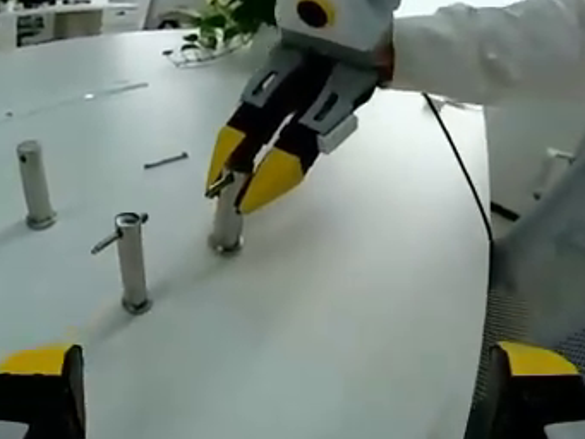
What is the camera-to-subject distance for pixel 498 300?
29.5cm

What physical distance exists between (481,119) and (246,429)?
1.065 metres

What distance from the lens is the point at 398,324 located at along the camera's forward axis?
0.239m

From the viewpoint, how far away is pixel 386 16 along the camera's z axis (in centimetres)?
21.6

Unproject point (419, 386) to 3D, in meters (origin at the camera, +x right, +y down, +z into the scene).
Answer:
(0.078, 0.103, 0.196)

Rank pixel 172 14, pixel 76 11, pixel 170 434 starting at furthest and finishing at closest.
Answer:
1. pixel 76 11
2. pixel 172 14
3. pixel 170 434

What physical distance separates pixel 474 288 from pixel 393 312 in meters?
0.095

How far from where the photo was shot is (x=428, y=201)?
1.336 ft

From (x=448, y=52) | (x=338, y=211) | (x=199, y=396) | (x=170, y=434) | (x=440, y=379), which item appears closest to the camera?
(x=170, y=434)

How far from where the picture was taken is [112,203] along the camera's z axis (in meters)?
0.281

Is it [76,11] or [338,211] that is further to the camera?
[76,11]

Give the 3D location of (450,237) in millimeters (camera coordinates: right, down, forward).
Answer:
(163, 21, 351)

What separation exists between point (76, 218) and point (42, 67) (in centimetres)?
58.2

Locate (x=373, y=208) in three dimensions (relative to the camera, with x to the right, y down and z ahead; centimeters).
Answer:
(8.3, -1.1, 36.7)

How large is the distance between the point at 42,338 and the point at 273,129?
0.705 feet

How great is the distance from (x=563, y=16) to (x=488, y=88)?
0.109m

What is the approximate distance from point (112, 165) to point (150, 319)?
0.197 m

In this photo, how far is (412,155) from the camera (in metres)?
0.533

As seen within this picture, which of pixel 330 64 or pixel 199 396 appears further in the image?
pixel 330 64

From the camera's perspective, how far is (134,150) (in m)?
0.364

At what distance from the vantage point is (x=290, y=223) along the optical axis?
31.4cm

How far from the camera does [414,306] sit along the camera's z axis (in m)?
0.256

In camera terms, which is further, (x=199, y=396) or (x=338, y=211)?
(x=338, y=211)
